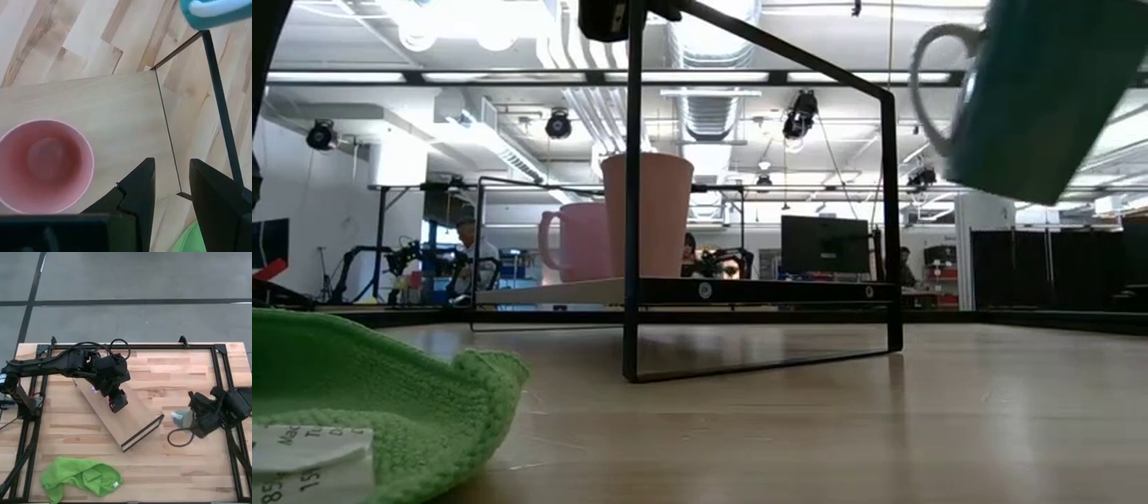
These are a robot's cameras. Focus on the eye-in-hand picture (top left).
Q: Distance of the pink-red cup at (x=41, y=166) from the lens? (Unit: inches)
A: 11.8 in
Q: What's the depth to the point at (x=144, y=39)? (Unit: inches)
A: 15.9 in
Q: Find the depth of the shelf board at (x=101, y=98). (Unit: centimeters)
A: 32.9 cm
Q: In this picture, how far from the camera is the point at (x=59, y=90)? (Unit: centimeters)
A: 31.5 cm
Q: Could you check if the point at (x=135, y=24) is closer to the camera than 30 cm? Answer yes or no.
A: no
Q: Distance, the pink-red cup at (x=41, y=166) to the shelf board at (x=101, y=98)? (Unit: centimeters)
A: 11.9 cm
